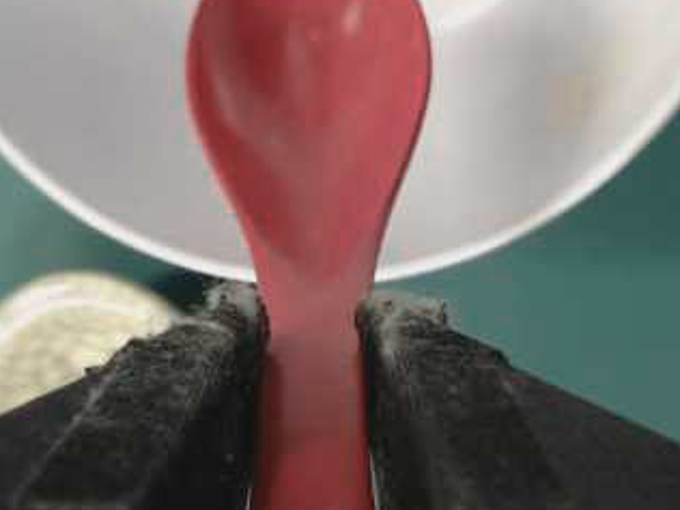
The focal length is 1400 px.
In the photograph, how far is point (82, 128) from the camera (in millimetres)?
251

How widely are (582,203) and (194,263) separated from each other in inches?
3.68

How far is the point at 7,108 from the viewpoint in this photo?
0.806 feet

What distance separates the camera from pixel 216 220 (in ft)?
0.799

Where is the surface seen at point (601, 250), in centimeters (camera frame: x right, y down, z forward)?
(5.5, -0.1, 29.3)

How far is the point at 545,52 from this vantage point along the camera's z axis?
0.814 feet

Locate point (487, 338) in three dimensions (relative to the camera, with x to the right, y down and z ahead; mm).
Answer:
(32, 18, 306)

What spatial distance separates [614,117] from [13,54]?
106mm

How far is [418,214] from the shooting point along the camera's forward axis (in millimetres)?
240

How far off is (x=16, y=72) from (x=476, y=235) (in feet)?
0.289

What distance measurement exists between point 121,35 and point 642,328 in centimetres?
12.3

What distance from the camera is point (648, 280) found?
11.50 inches

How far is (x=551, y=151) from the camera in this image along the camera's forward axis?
0.231 metres

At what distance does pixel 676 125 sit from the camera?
0.925ft

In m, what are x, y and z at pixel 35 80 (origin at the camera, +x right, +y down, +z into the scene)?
(-0.055, -0.031, 0.251)

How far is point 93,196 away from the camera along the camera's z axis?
0.243m
